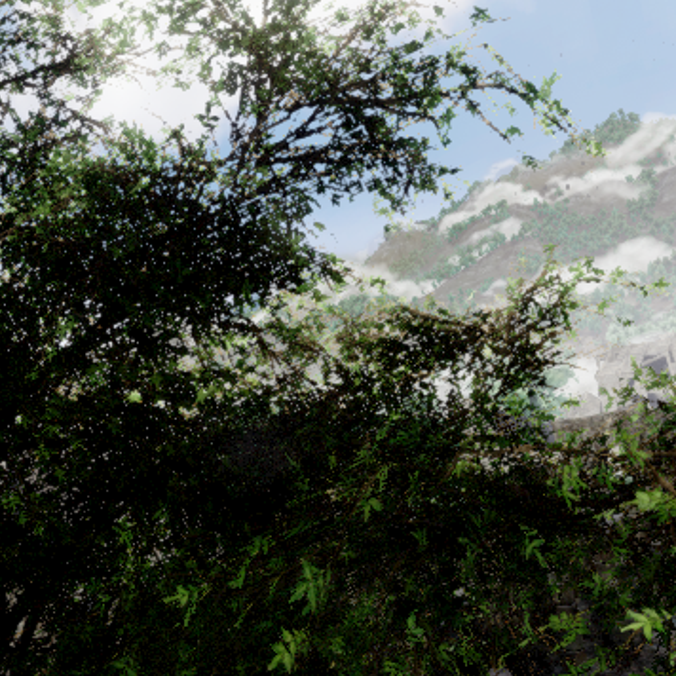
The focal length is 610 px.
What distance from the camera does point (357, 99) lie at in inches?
138

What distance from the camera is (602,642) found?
1870cm

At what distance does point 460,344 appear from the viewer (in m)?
6.31

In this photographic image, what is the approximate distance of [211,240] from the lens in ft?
13.9

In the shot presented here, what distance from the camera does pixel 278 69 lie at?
301cm

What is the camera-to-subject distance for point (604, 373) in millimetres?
79637

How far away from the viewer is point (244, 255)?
12.7 ft

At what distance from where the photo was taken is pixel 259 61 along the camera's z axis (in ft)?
10.1

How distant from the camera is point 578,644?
15102 millimetres
